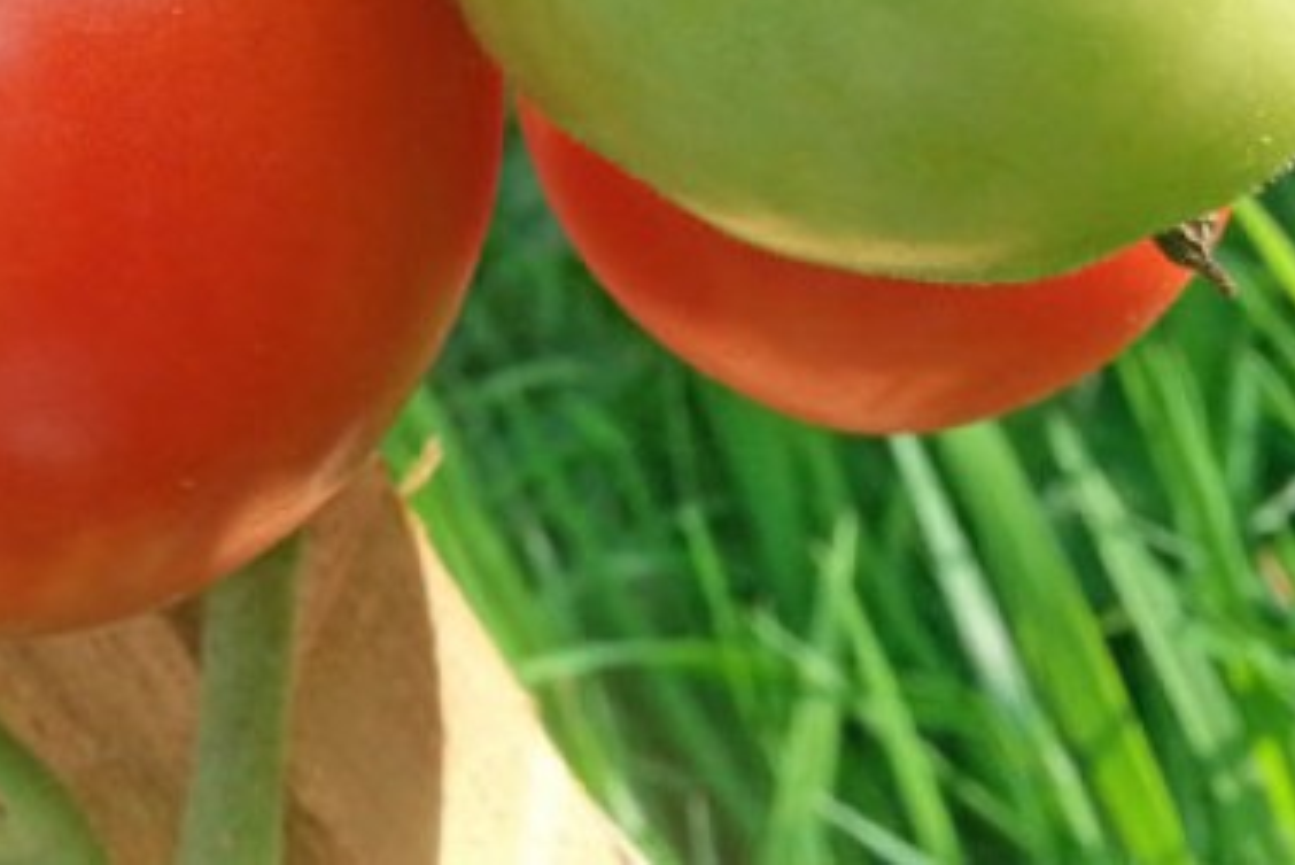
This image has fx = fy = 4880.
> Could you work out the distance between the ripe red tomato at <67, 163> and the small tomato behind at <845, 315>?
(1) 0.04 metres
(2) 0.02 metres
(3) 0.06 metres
(3) 0.06 metres
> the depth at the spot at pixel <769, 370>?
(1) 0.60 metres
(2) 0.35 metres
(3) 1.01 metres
(2) 0.35 metres
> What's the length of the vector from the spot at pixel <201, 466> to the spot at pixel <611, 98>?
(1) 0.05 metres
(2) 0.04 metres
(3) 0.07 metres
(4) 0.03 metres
(1) 0.05 metres
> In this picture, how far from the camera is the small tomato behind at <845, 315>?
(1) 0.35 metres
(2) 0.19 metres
(1) 0.35 metres
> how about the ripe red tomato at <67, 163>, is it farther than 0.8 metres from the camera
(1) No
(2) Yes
(1) No
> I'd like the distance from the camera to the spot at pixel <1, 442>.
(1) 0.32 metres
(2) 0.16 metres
(1) 0.32 metres
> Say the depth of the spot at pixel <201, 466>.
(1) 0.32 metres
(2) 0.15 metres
(1) 0.32 metres
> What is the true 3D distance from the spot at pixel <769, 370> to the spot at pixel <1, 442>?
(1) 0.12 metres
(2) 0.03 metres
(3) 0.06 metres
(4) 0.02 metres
(3) 0.06 metres
